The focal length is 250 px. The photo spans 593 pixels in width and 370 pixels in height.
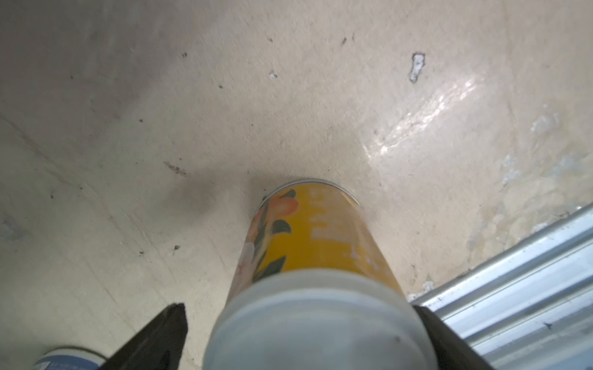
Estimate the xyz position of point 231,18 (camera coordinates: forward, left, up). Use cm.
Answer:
(9.9, 2.6, 6.3)

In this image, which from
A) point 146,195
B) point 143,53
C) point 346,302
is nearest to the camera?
point 346,302

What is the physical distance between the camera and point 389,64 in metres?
0.103

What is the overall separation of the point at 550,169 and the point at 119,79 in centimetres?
20.4

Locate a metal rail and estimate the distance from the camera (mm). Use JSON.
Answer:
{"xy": [552, 270], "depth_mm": 137}

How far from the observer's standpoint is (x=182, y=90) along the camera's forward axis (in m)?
0.109

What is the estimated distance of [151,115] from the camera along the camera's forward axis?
114 millimetres

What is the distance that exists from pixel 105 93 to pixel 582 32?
20.3cm

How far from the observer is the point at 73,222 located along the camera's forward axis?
13.5cm

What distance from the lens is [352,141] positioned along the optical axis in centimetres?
11.5

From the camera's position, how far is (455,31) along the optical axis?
9.8cm

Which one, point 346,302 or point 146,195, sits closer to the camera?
point 346,302

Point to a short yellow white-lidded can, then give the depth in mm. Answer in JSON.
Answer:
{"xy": [317, 238], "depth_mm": 77}

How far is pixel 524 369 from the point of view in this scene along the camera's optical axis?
6.31 inches

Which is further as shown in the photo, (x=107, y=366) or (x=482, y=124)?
(x=482, y=124)

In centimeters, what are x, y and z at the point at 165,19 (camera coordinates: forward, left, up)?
(10.0, 5.3, 6.3)

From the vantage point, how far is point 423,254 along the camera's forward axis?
0.137 m

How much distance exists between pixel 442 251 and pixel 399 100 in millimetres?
82

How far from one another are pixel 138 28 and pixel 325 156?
3.68 inches
